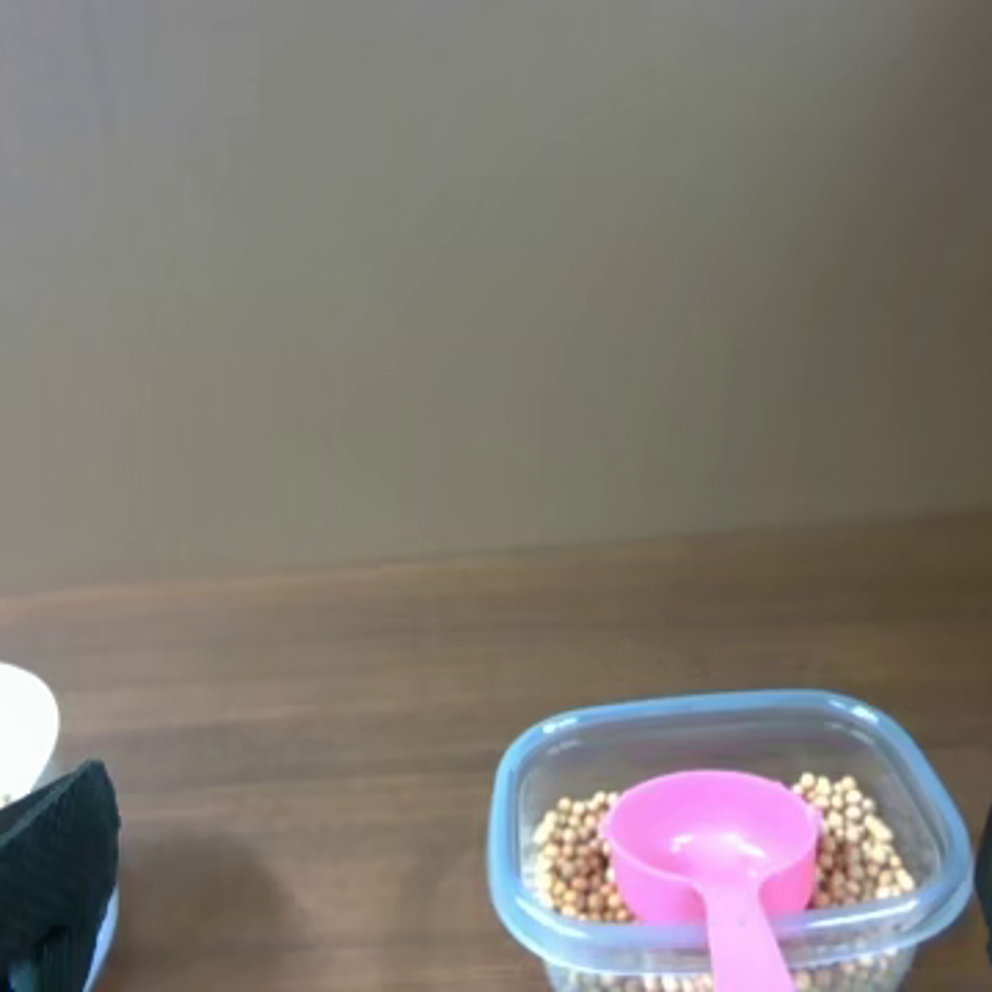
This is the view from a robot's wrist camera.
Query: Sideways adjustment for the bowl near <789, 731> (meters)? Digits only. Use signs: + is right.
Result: 0.096
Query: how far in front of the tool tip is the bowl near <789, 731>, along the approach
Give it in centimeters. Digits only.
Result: 21.9
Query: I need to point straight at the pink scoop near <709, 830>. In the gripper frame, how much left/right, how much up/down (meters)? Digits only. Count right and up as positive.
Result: [0.060, -0.191]
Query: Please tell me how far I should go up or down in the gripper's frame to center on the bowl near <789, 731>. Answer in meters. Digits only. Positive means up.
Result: -0.167
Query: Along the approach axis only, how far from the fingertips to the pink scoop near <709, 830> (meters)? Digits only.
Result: 0.189
